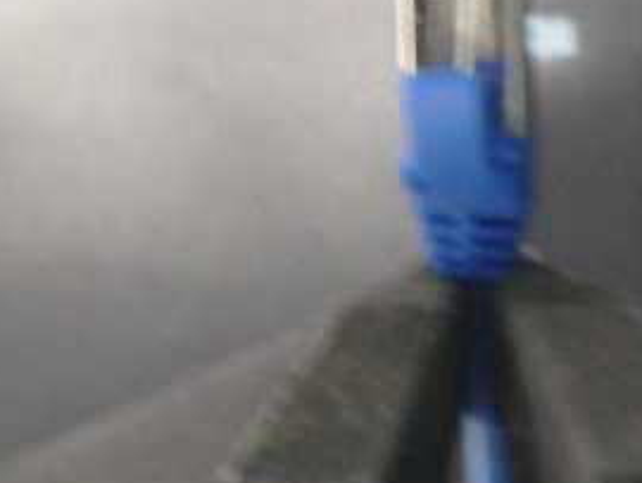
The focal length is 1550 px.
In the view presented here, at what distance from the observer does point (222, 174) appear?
0.223 meters

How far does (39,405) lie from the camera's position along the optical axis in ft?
0.724

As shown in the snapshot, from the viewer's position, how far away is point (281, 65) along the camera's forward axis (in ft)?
0.739

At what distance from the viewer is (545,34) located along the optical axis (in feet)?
0.712

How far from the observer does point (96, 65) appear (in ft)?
0.760

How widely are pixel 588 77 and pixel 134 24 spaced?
0.222ft

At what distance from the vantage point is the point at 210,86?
22.7 centimetres

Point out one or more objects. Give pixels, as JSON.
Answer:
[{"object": "plug", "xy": [460, 39]}]

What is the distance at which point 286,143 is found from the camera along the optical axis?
0.222 metres

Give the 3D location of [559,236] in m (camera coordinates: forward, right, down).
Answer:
(0.210, 0.033, -0.001)

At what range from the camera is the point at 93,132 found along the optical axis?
229 millimetres

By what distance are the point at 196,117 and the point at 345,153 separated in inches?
0.91

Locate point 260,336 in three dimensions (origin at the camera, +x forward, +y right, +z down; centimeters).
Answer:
(21.6, -0.8, 1.3)

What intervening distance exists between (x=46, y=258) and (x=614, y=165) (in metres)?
0.082
